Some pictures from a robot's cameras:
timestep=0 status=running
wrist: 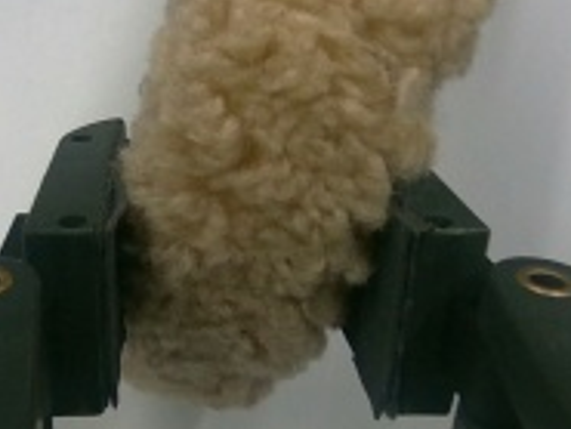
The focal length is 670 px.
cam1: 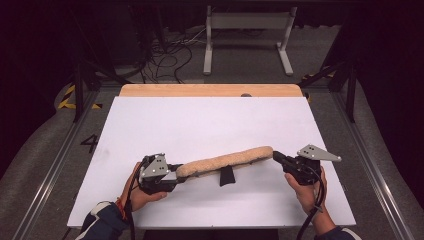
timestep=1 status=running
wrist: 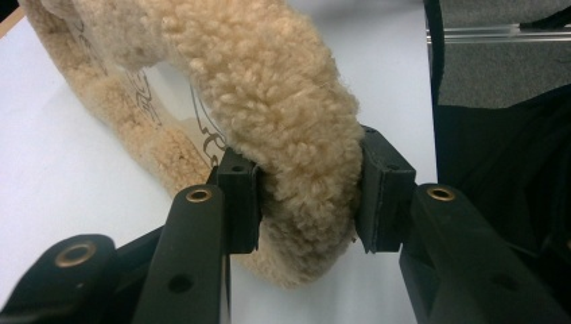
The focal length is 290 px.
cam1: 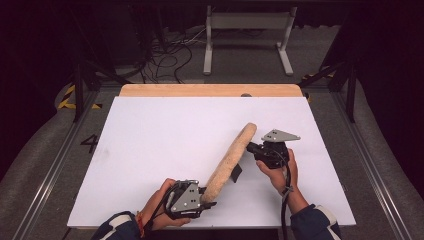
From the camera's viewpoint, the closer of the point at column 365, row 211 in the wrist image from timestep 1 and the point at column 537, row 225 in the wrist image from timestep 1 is the point at column 365, row 211 in the wrist image from timestep 1.
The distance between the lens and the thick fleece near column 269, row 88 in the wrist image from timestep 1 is 8.6 centimeters.
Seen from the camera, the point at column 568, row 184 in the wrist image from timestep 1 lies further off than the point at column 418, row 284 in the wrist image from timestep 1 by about 12.8 centimeters.
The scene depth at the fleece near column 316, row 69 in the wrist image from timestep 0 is 8.7 centimeters.
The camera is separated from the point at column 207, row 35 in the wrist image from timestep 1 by 8.5 centimeters.
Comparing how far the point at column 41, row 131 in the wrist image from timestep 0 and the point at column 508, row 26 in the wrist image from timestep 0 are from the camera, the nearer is the point at column 41, row 131 in the wrist image from timestep 0.
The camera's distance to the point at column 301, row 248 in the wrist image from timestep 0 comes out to 9.1 centimeters.
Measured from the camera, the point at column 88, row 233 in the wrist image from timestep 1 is 18.7 centimeters away.
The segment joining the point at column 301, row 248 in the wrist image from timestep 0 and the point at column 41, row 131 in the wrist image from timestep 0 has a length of 12.8 centimeters.
